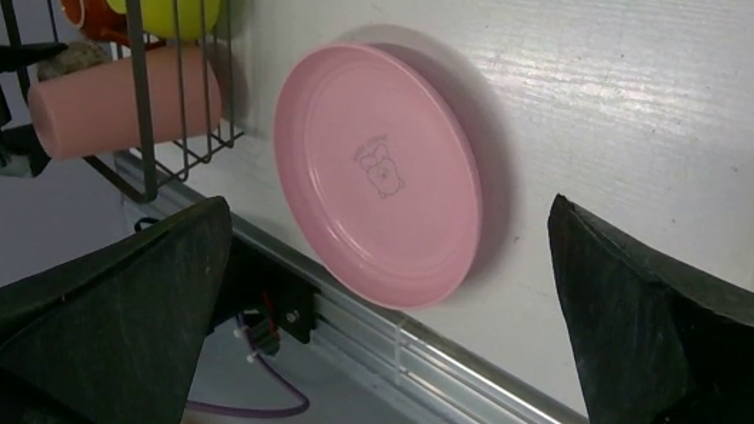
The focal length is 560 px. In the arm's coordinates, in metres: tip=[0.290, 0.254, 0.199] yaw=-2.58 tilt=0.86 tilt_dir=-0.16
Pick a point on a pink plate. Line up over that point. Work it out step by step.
Pink plate: pixel (377, 173)
Spot straight below the gripper: (643, 81)
Error right in the image ≈ -0.180 m
Error up in the image ≈ -0.098 m
Image right, in the arm's axes = (cos(yaw), sin(yaw)) = (cos(-2.58), sin(-2.58)) = (-0.846, -0.533)
Image up, in the arm's axes = (-sin(yaw), cos(yaw)) = (0.533, -0.846)
Move = error right * image right + error up * image up = -0.180 * (-0.846, -0.533) + (-0.098) * (0.533, -0.846) = (0.100, 0.179) m
Goal = tip + move = (0.290, 0.254) + (0.100, 0.179) = (0.390, 0.433) m
Length of the move = sqrt(0.100^2 + 0.179^2) = 0.205 m
Lined up before the move (within 0.02 m)? 0.205 >= 0.02, so no
